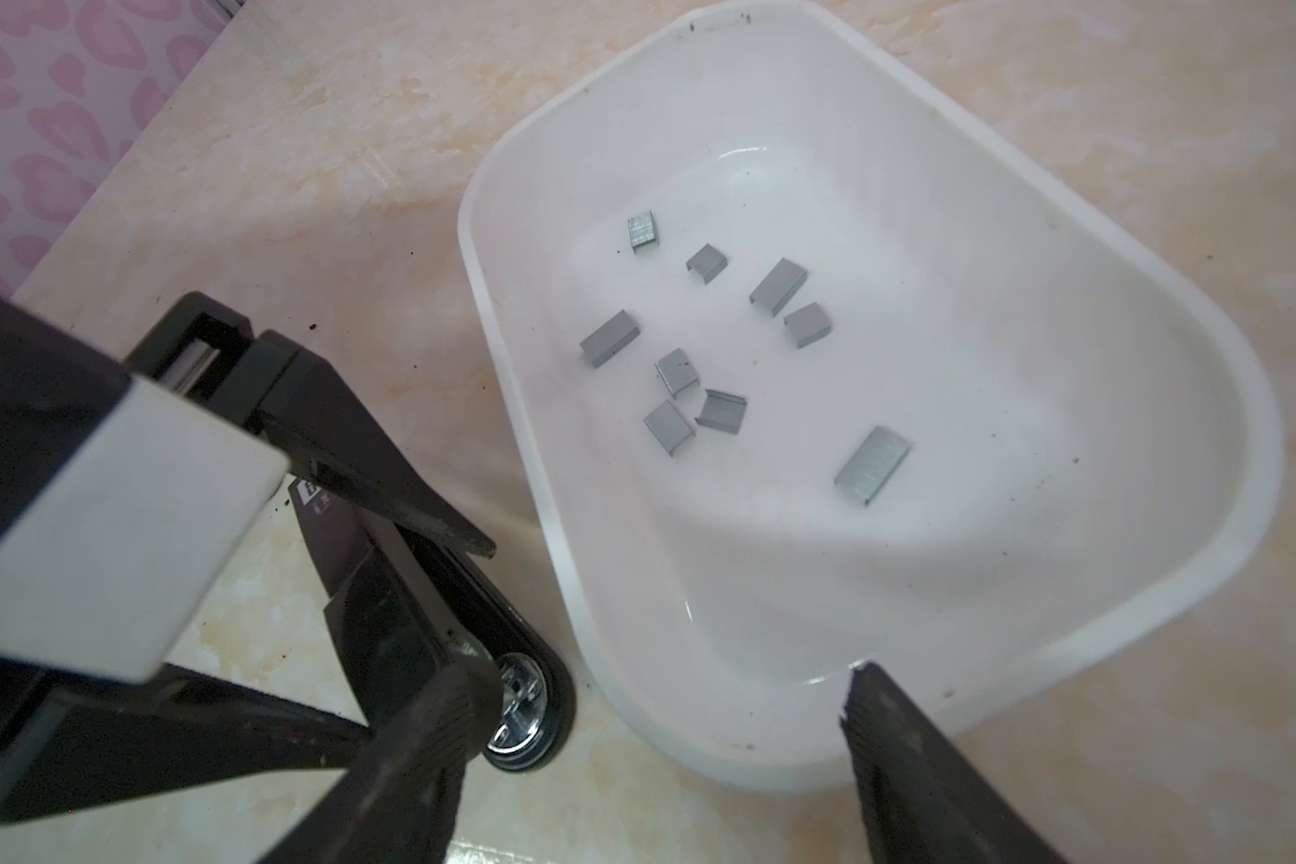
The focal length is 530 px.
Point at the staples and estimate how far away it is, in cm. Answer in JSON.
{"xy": [675, 371], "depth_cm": 22.2}
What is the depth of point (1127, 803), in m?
0.133
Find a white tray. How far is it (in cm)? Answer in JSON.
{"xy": [868, 167], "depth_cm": 20.7}
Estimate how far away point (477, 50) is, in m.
0.411
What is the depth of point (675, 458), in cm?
20.9
